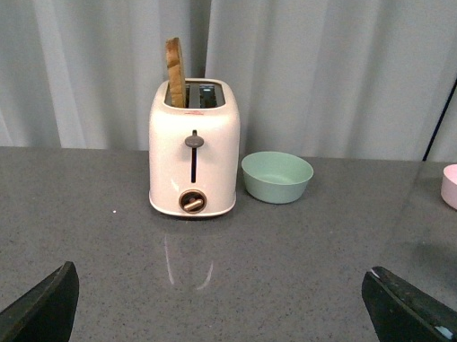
Operator: In this image, is the toaster narrower than 20 cm? True or false?
Robot: true
Operator: I want the one farther from the camera, the toaster or the pale green bowl.
Robot: the pale green bowl
Operator: how far away is the brown slice from the camera in this shot
Robot: around 49.5 cm
